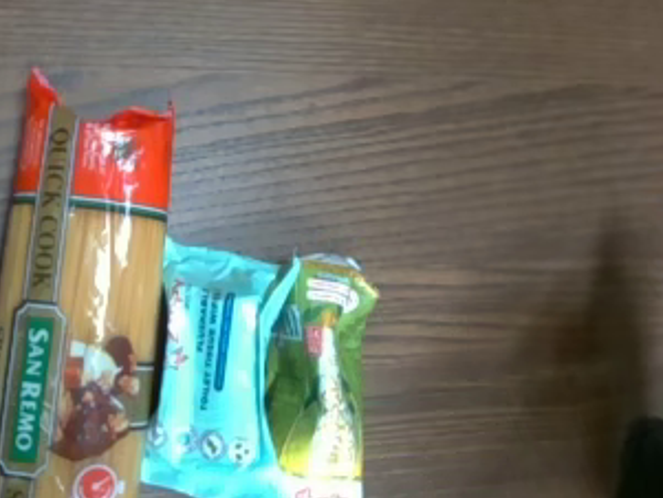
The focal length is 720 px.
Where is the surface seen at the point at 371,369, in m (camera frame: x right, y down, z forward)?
(0.021, 0.070, 0.433)

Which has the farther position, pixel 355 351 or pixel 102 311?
pixel 355 351

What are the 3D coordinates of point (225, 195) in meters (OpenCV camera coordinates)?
(-0.062, -0.031, 0.408)

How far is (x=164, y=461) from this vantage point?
34.7 cm

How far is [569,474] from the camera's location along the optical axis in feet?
1.566

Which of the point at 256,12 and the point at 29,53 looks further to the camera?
the point at 256,12

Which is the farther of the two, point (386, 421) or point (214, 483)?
point (386, 421)

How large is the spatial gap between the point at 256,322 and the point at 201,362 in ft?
0.114

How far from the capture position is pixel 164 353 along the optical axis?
0.360 meters

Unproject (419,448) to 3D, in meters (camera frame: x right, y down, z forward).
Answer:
(0.049, 0.117, 0.440)

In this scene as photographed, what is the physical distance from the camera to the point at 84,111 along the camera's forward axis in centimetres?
38.0

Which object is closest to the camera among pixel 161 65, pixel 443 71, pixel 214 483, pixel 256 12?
pixel 214 483

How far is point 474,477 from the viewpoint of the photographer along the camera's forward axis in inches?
17.78

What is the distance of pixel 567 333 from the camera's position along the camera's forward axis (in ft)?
1.603

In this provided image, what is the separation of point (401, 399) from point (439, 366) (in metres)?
0.032

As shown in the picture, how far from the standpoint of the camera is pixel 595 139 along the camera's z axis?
0.516 meters

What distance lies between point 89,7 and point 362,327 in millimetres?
238

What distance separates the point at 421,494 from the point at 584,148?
25.4 centimetres

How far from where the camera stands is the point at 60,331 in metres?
0.331

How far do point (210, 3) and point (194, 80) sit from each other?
50mm

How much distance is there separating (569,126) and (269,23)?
0.719 ft

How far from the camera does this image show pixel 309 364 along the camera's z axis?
366 millimetres

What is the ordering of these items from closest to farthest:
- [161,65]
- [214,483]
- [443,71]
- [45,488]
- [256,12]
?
1. [45,488]
2. [214,483]
3. [161,65]
4. [256,12]
5. [443,71]
